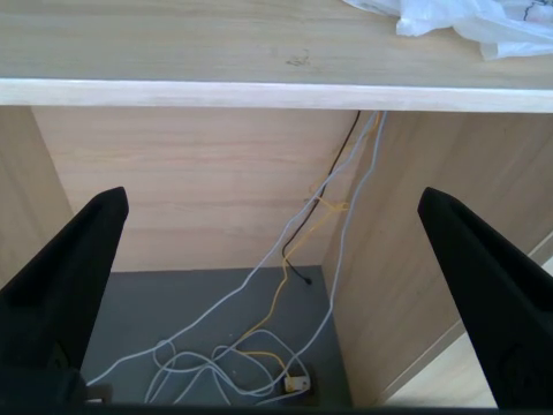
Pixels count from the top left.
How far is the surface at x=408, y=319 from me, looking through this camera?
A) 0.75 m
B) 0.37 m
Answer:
A
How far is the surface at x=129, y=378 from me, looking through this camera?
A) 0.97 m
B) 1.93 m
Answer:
A
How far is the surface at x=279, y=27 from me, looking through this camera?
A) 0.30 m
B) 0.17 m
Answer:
A
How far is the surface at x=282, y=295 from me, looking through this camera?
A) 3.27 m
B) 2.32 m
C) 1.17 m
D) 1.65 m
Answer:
C
